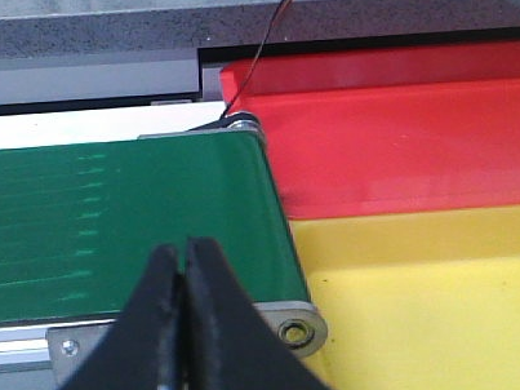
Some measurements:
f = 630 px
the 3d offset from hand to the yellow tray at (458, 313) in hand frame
The displacement from the fingertips to the yellow tray in the end-effector frame is 0.146 meters right, 0.147 meters down and 0.187 meters forward.
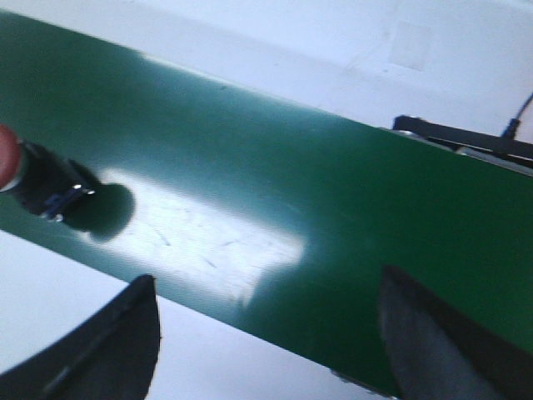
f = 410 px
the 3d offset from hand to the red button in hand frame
The displacement from the fingertips to the red button in the end-effector frame is 0.132 meters left, 0.016 meters up and 0.107 meters forward.
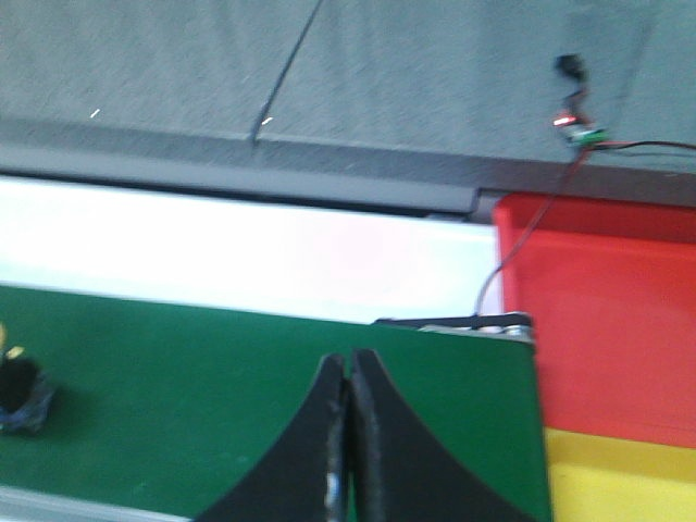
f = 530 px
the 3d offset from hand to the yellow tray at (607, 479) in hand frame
The displacement from the fingertips to the yellow tray in the end-effector frame is 0.180 meters right, 0.214 meters down and 0.202 meters forward.
